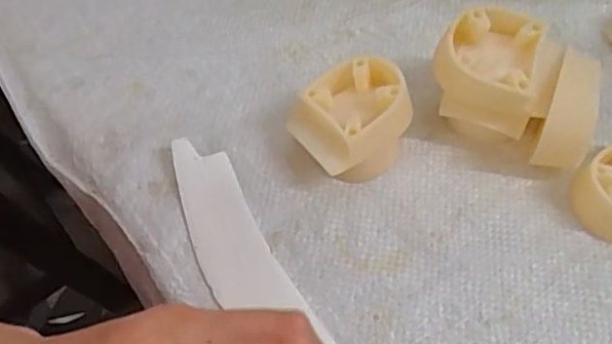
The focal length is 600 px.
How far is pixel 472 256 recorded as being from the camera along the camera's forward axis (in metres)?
0.295

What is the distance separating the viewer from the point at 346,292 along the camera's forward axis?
28.8 cm

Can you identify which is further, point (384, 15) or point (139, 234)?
point (384, 15)

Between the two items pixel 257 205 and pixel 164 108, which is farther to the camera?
pixel 164 108

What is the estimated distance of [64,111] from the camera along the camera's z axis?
359 millimetres

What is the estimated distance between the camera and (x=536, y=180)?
0.313m

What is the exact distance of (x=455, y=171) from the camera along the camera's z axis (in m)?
0.320

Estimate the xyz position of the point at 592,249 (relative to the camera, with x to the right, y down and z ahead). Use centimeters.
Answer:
(14.4, 3.9, 29.2)

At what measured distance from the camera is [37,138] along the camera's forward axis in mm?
367

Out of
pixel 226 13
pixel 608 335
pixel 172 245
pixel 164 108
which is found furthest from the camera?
pixel 226 13

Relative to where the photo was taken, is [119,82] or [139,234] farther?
[119,82]

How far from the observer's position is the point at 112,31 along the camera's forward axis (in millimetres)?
384

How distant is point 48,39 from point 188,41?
0.290 feet

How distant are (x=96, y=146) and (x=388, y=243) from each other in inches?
6.74

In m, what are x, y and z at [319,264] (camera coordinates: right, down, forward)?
(0.007, 0.046, 0.297)

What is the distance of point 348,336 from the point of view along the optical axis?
27.8cm

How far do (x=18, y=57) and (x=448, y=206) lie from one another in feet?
0.909

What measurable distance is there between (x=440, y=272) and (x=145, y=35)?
232 millimetres

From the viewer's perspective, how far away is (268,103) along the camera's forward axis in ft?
1.153

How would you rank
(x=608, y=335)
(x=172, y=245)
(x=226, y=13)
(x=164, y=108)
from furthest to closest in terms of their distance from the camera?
(x=226, y=13) > (x=164, y=108) > (x=172, y=245) > (x=608, y=335)

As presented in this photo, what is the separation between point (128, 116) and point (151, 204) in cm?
6.2

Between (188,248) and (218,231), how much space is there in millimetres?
18

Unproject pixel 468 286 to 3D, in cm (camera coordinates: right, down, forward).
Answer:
(7.9, 5.6, 28.7)
